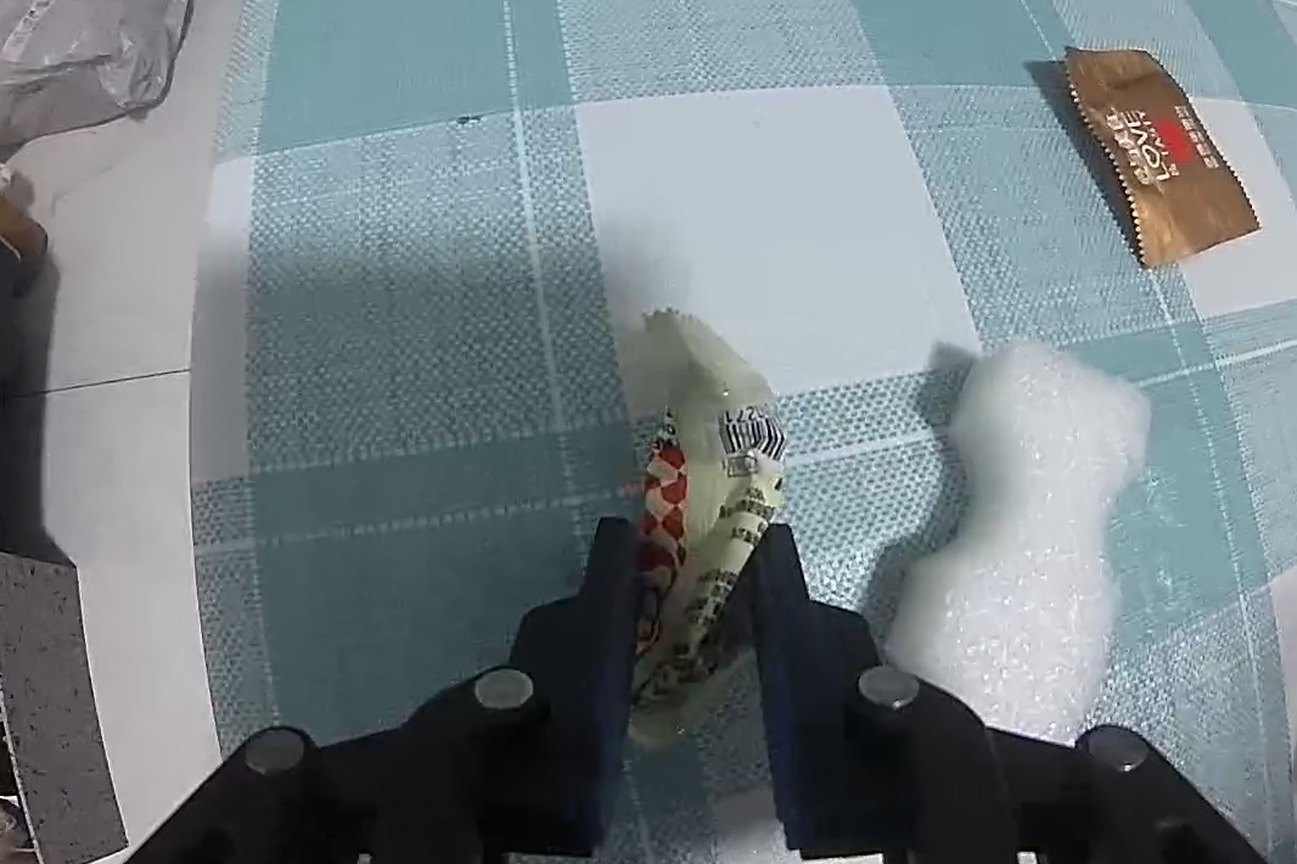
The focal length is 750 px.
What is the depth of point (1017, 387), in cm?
11.8
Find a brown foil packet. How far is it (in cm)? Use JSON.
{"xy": [1186, 201], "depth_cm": 16.1}
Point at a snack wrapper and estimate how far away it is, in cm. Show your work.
Position in the image: (713, 481)
Edges: (703, 705), (716, 334)
Size in pixels = √((716 − 703)² + (705 − 334)²) = 371 px
Actual size ≈ 6.2 cm
Depth = focal length × actual size / size in pixels = 750 × 6.2 / 371 = 12.5 cm
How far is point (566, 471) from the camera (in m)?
0.127
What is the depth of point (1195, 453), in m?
0.145
